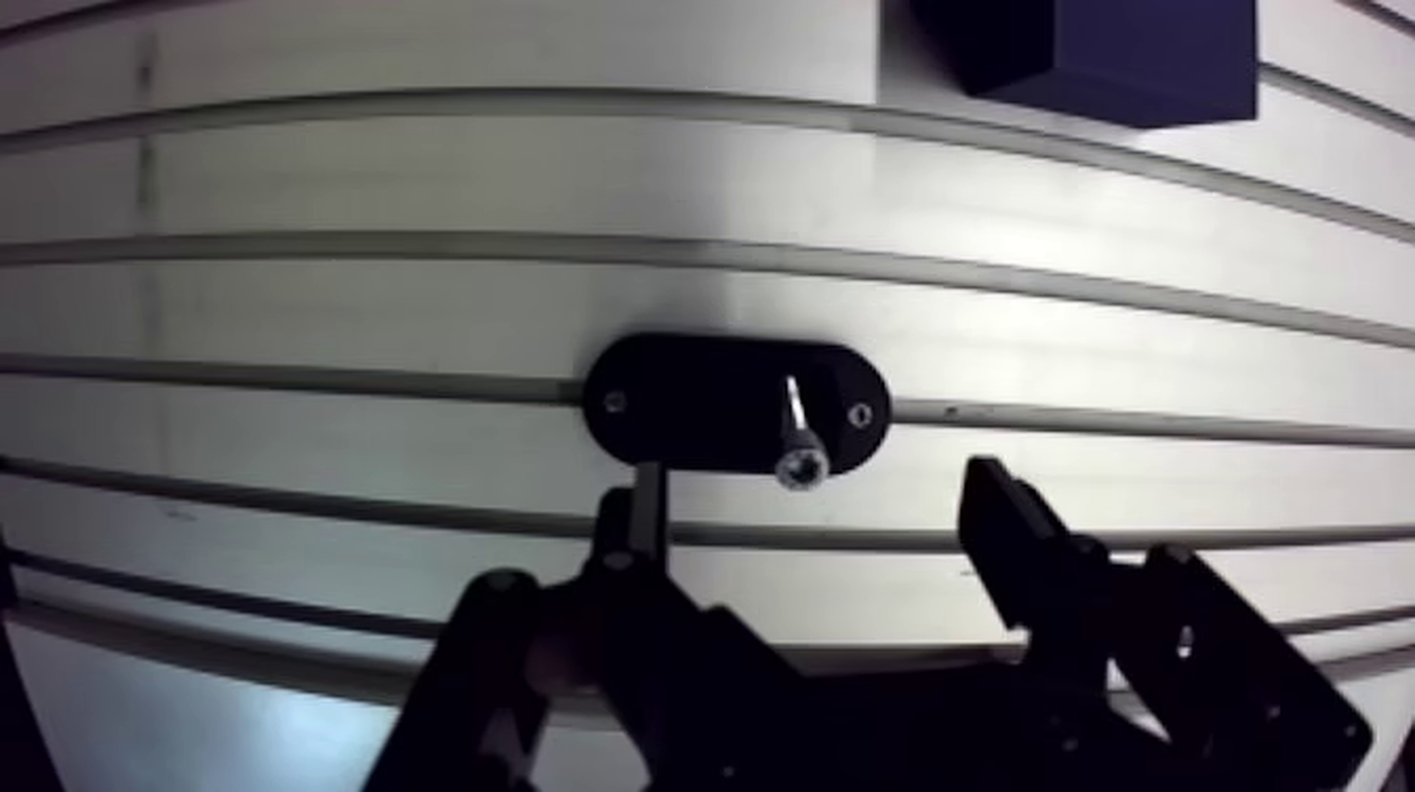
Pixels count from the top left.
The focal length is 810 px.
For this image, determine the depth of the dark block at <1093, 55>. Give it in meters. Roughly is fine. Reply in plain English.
The camera is separated from the dark block at <1093, 55> by 0.18 meters.
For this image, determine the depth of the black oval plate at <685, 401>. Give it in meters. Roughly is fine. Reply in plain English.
The camera is separated from the black oval plate at <685, 401> by 0.27 meters.
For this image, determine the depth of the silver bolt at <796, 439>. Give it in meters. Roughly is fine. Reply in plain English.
The camera is separated from the silver bolt at <796, 439> by 0.23 meters.
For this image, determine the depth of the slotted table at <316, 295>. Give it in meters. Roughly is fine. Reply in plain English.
The camera is separated from the slotted table at <316, 295> by 0.27 meters.
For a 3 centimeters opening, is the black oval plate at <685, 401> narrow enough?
No
